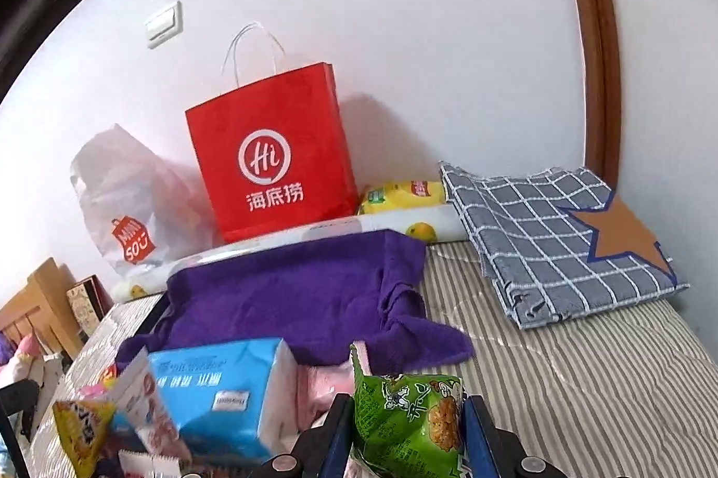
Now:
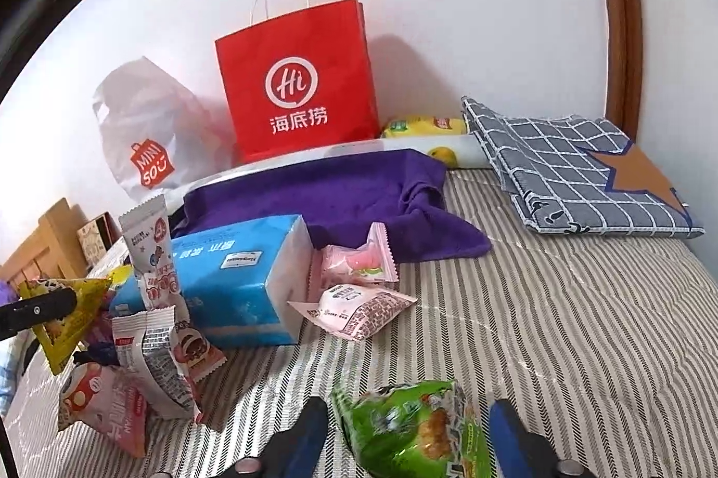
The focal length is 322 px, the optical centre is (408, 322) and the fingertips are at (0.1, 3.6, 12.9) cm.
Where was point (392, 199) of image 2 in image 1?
[372, 300]
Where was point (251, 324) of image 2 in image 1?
[248, 457]
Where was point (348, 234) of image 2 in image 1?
[331, 347]
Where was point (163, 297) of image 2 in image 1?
[164, 442]
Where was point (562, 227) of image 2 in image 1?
[544, 320]
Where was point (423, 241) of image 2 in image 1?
[404, 353]
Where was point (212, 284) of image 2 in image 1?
[206, 427]
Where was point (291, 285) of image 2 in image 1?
[281, 419]
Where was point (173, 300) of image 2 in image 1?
[174, 446]
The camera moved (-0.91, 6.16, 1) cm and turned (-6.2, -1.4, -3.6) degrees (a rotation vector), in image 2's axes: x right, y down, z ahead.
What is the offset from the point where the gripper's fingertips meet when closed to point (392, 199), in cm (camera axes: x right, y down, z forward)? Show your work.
Same point in image 1: (372, 300)
Lens distortion: too large to triangulate
Depth by eye ~ 31.8 cm
Right of the camera ~ -1.7 cm
Down from the camera ~ -12.8 cm
Offset = (right, down, depth) - fingertips = (-1.7, -12.8, 31.8) - (0.1, 3.6, 12.9) = (-1.8, -16.4, 18.9) cm
Between the fingers? no
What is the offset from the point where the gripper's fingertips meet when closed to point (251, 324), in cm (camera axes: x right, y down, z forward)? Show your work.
Same point in image 1: (248, 457)
Lens distortion: too large to triangulate
Depth by eye ~ 18.1 cm
Right of the camera ~ -9.7 cm
Down from the camera ~ 0.1 cm
Offset = (right, down, depth) - fingertips = (-9.7, 0.1, 18.1) - (0.1, 3.6, 12.9) = (-9.8, -3.5, 5.2) cm
Between the fingers? no
